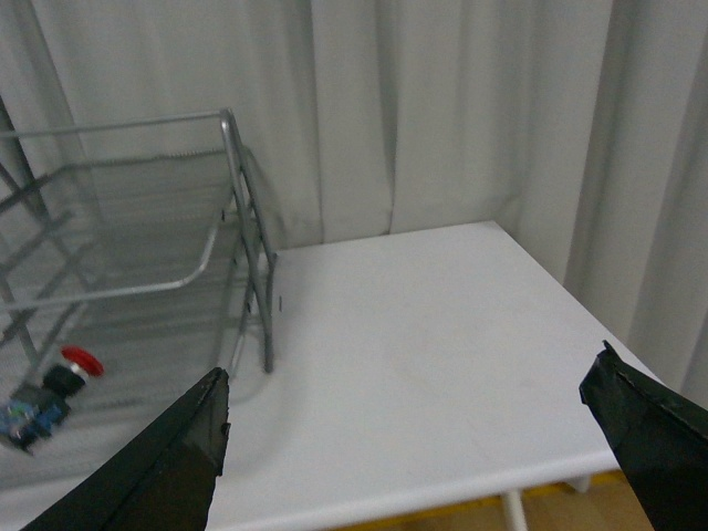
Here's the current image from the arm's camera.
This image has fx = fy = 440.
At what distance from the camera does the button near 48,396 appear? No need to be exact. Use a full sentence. Seen from the camera, the button near 48,396 lies at a depth of 13 in.
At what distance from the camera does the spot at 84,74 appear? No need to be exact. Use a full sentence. Seen from the camera, the spot at 84,74 lies at a depth of 22 in.
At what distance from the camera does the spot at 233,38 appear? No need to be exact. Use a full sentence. Seen from the camera, the spot at 233,38 lies at a depth of 22 in.
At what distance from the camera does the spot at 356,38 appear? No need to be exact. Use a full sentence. Seen from the camera, the spot at 356,38 lies at a depth of 23 in.
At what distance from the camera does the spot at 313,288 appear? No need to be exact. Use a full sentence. Seen from the camera, the spot at 313,288 lies at a depth of 26 in.
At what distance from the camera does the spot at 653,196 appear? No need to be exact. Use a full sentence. Seen from the camera, the spot at 653,196 lies at a depth of 27 in.
